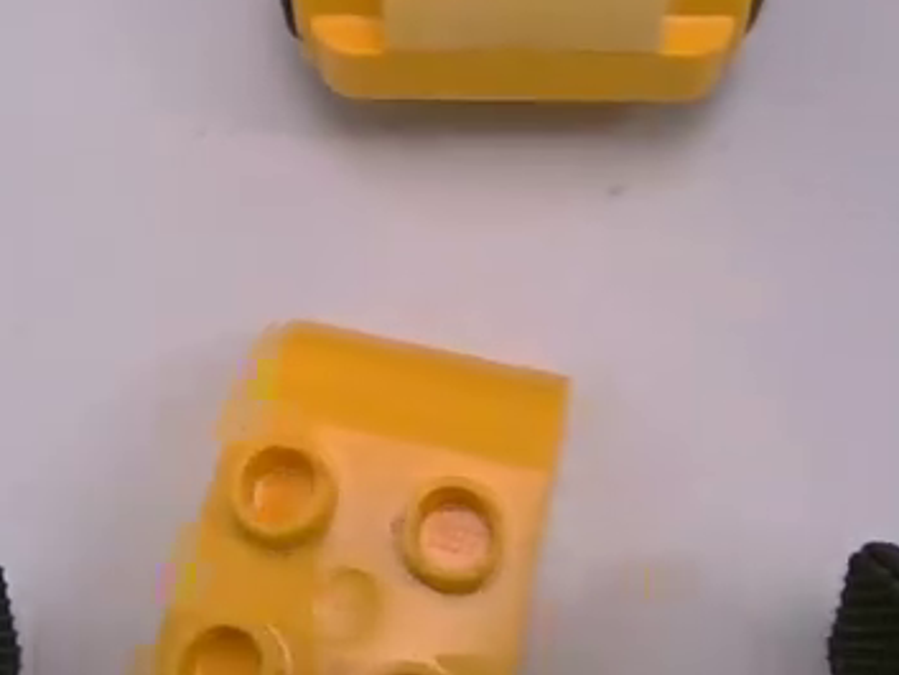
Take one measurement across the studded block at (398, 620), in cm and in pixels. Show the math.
Real size ≈ 3.1 cm
Opposite edges: (177, 579), (522, 644)
Size in the image = √((522 - 177)² + (644 - 579)²) = 351 px
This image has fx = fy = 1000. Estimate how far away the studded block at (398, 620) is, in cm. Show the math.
Distance = focal length × real size / size in the image = 1000 × 3.1 / 351 = 8.8 cm
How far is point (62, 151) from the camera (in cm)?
13.7
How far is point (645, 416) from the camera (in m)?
0.12
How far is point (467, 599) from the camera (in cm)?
8.6
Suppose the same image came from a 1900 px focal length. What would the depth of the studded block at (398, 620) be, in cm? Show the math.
Distance = focal length × real size / size in the image = 1900 × 3.1 / 351 = 16.8 cm
